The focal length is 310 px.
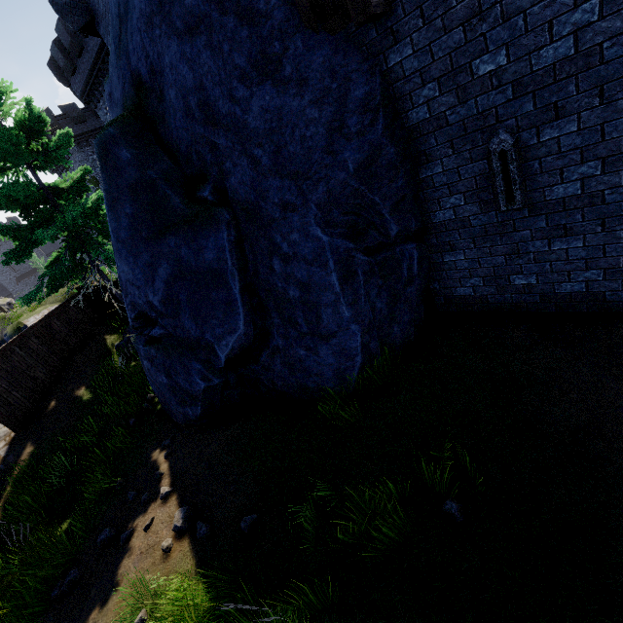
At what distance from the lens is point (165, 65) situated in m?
5.64

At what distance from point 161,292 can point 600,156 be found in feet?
22.4

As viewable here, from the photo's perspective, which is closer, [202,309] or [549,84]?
[549,84]

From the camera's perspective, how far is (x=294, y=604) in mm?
3396

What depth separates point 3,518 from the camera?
6930 mm

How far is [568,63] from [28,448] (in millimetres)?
12896

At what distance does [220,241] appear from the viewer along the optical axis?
5.55 metres

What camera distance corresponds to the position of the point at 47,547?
6.16 m

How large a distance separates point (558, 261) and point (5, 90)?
16.9 meters

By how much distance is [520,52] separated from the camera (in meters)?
3.37

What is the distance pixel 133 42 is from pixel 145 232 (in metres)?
3.88

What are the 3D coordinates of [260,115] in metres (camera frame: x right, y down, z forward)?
(-0.79, -3.01, 4.79)

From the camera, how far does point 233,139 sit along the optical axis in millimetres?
5113

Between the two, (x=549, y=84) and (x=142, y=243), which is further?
(x=142, y=243)

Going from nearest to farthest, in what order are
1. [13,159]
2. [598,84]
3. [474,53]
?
[598,84], [474,53], [13,159]

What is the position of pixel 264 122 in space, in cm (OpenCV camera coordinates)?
(-73, -291, 479)

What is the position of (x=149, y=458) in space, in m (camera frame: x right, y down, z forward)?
(-3.63, 3.28, 6.97)

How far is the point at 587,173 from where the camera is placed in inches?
145

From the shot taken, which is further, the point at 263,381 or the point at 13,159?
the point at 13,159

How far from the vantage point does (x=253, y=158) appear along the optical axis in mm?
5004

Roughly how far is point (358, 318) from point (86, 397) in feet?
30.5

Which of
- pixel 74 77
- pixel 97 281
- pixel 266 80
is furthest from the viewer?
pixel 74 77

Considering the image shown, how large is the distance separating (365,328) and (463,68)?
364 cm
